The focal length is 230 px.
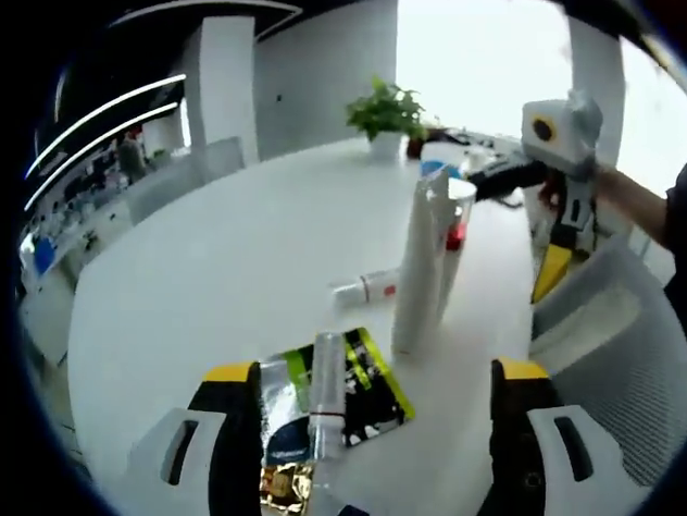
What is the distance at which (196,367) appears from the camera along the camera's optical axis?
216 mm

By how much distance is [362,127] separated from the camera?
85.2 centimetres

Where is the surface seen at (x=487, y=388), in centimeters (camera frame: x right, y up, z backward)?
(14.3, -13.3, -17.3)

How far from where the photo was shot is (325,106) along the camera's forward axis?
2252mm

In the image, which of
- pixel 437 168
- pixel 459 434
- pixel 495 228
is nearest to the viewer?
pixel 459 434

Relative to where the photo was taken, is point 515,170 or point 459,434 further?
point 515,170

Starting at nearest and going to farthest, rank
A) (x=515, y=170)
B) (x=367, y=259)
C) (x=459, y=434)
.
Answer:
1. (x=459, y=434)
2. (x=515, y=170)
3. (x=367, y=259)

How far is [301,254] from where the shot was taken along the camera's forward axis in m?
0.383

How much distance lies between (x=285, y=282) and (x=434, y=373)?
0.762ft

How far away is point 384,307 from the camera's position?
0.912 ft

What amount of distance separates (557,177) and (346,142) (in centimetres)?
142.6

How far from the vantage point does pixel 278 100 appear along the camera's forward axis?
242.2cm

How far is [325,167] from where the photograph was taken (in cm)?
84.2

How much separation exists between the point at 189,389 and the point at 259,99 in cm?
344.2

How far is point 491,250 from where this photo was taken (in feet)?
1.173

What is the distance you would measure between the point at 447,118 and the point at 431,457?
2341 mm

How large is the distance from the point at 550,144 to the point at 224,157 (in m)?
1.978

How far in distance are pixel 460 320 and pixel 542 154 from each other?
21.3cm

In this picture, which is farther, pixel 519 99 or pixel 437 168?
pixel 519 99

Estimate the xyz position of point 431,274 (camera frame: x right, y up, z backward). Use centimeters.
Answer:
(5.3, -1.0, -13.3)

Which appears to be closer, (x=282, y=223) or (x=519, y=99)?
(x=282, y=223)

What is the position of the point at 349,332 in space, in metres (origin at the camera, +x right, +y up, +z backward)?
(0.006, -0.083, -0.250)

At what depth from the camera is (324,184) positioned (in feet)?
2.184
